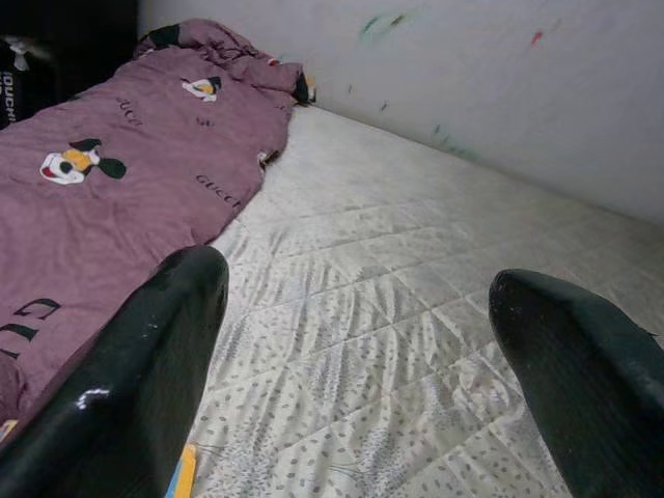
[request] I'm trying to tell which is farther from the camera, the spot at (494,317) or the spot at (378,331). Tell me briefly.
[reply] the spot at (378,331)
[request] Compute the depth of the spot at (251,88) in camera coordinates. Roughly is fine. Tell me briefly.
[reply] I'd say 44 inches.
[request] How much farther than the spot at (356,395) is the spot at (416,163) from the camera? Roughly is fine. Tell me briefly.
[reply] 25 inches behind.
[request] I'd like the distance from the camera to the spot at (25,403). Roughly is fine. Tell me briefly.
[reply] Its depth is about 15 inches.
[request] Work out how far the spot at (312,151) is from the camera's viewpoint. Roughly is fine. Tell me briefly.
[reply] Estimated at 40 inches.
